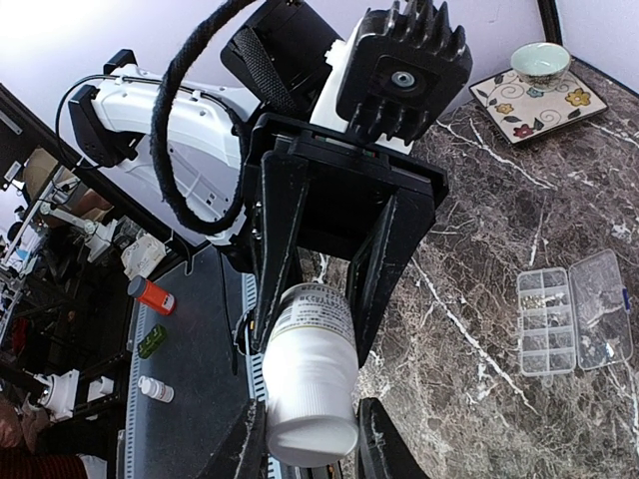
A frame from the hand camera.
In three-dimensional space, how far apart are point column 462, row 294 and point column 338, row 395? Estimated: 37.5cm.
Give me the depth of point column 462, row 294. The depth is 41.1cm.
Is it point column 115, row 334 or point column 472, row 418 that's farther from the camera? I'd go with point column 115, row 334.
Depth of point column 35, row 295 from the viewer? Approximately 253.0cm.
